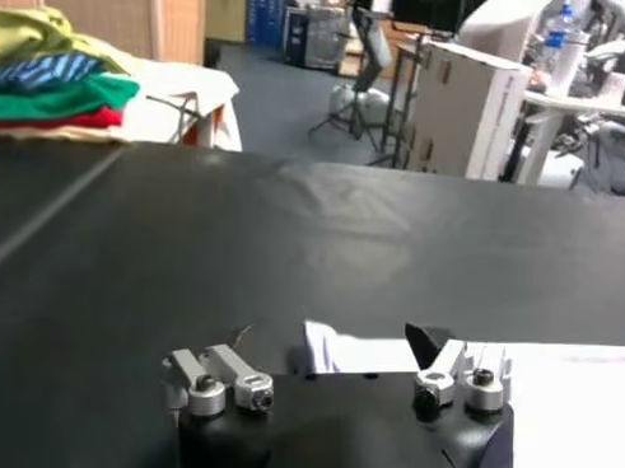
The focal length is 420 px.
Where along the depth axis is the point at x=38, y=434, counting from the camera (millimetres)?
The z-distance from the camera to the point at x=38, y=434 is 212 millimetres.

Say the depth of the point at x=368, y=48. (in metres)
The camera is separated from the point at x=368, y=48 by 3.342 metres.

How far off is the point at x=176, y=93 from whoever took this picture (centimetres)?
The estimated depth of the point at x=176, y=93 from the camera is 80.0 centimetres.

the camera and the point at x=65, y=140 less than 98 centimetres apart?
Yes.

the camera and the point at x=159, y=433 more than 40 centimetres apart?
No.

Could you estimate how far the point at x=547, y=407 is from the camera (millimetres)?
The distance from the camera to the point at x=547, y=407 is 254 millimetres.

